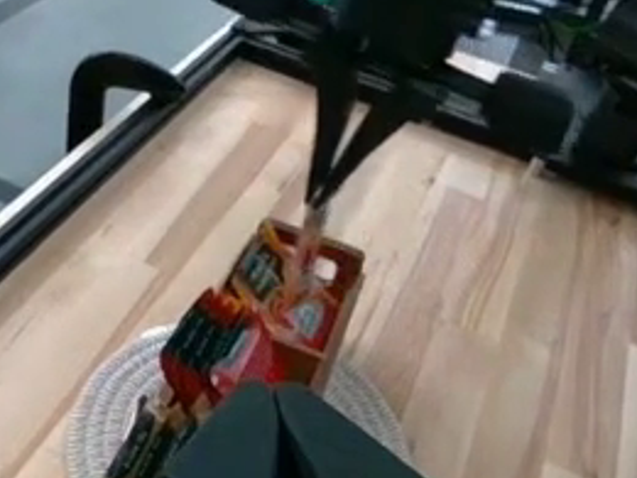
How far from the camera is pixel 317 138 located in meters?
0.417

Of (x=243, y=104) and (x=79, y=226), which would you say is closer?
(x=79, y=226)

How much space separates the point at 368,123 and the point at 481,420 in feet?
0.712

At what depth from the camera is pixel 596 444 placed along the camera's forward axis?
0.524 meters

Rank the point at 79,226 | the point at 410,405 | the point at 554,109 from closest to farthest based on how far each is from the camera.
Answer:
the point at 554,109, the point at 410,405, the point at 79,226

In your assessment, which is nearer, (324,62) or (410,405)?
(324,62)

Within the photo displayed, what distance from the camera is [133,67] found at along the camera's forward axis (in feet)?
2.210

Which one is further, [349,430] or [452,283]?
[452,283]

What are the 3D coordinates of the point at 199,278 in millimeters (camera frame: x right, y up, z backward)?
(-85, -28, -555)

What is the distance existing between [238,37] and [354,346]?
1.336 feet

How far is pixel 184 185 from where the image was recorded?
2.085 feet

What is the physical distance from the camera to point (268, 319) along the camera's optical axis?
0.455 m

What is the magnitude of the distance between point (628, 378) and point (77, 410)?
37.9 cm

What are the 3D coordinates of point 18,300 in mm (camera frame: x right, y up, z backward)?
(-197, -40, -500)

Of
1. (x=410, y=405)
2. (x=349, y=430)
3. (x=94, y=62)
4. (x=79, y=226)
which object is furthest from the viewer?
(x=94, y=62)

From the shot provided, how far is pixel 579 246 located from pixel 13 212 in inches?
17.98

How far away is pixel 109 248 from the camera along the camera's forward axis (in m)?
0.558

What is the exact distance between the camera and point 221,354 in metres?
0.407

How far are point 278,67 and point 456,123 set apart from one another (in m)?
0.185

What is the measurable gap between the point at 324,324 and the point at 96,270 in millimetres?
170

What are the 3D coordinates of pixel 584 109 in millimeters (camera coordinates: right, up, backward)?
(259, 127, -838)

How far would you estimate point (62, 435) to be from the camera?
0.429 m

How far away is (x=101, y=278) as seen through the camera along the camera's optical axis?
1.746ft
